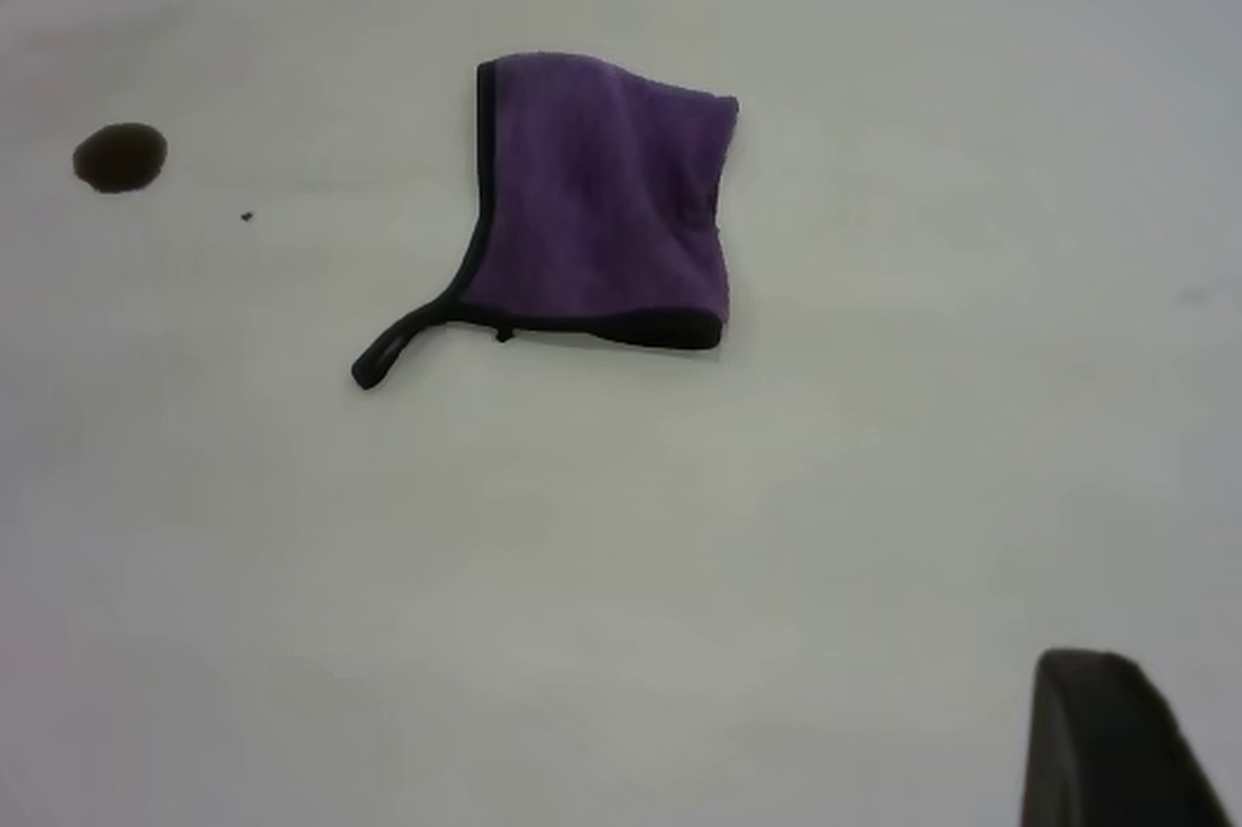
The direction the stain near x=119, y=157 must move sideways to be horizontally centred in the image is right.
The purple rag, when compared with the stain in the photo, sits on the right.
